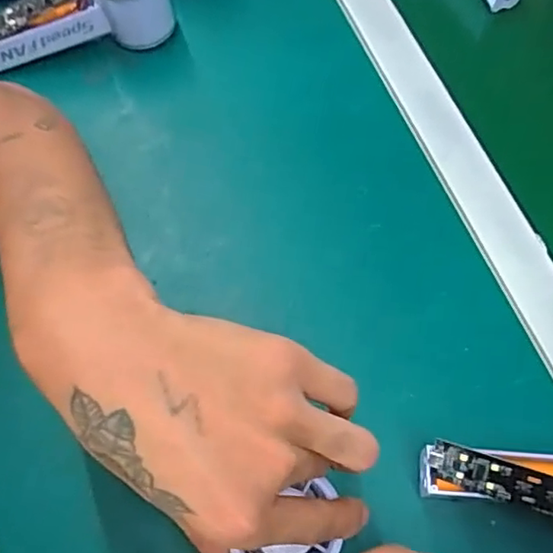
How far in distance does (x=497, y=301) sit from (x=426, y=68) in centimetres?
21.1

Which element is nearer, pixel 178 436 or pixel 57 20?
pixel 178 436

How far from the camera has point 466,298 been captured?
395mm

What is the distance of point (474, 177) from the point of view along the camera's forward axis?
0.428 metres

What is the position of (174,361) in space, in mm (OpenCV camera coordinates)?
(-38, 32, 221)

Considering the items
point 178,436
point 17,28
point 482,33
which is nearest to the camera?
point 178,436

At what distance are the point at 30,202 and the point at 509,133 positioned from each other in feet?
1.762

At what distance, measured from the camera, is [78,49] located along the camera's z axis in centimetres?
47.7

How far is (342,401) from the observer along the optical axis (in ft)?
0.843

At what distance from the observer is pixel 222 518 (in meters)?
0.214

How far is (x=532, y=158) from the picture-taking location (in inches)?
25.15

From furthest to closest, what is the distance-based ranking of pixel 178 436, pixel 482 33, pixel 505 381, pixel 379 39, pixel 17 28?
pixel 482 33, pixel 379 39, pixel 17 28, pixel 505 381, pixel 178 436

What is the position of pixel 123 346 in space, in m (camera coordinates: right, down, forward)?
(-0.056, 0.026, 0.217)

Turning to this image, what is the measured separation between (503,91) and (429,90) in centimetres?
20.3

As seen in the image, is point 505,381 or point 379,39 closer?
point 505,381

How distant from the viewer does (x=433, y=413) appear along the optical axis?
38.5 cm

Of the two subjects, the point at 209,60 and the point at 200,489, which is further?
the point at 209,60

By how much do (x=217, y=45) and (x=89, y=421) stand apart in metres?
0.367

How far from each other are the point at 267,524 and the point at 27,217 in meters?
0.164

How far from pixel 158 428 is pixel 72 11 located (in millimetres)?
365

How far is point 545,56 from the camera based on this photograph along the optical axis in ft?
2.023

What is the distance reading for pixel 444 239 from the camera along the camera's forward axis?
0.409m

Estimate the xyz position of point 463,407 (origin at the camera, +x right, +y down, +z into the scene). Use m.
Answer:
(0.121, 0.086, 0.381)
